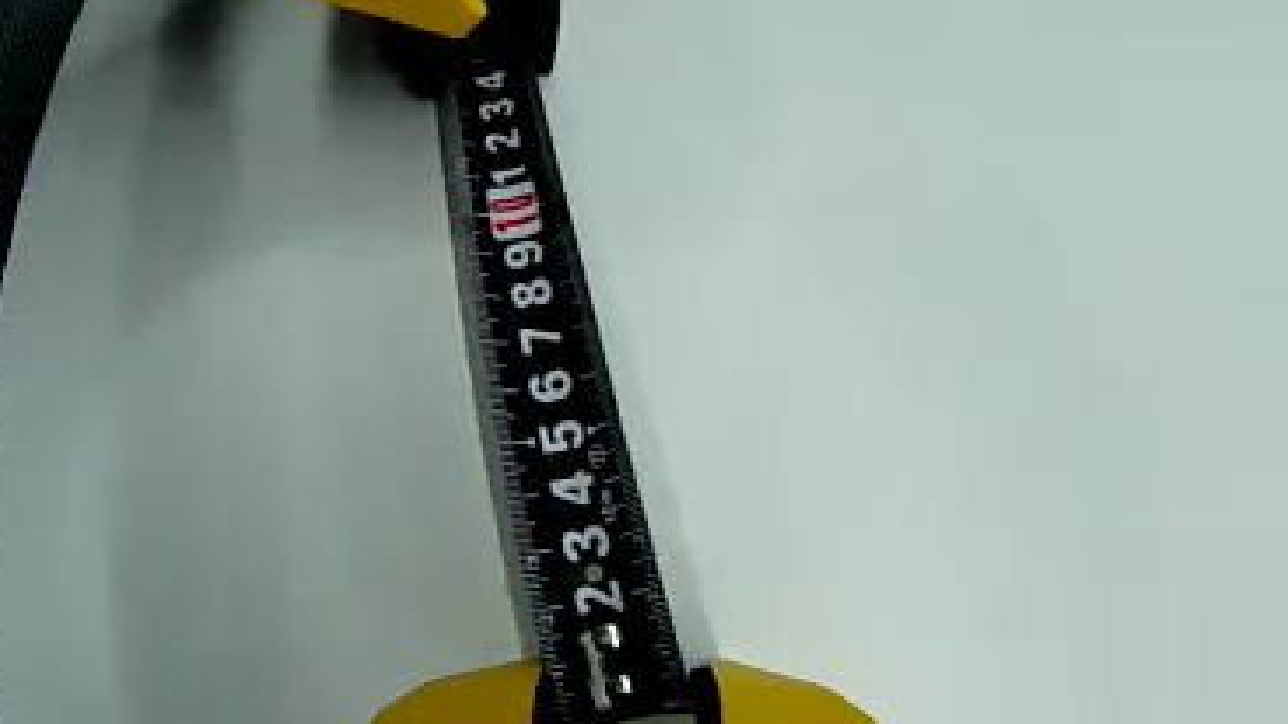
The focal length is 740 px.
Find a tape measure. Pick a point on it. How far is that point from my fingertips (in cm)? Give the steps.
Where the fingertips would meet: pixel (646, 635), depth ≈ 12.5 cm
Tape measure: pixel (586, 564), depth ≈ 11.2 cm
Forward = object depth − fingertip depth = 11.2 − 12.5 = -1.3 cm
Right of the fingertips ≈ -1.0 cm
Down from the fingertips ≈ -1.9 cm
Straight-line distance = √(forward² + right² + down²) = √((-1.3)² + (-1.0)² + (-1.9)²) = 2.5 cm
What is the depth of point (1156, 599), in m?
0.121
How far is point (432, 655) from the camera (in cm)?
12.5
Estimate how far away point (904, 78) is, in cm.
18.0
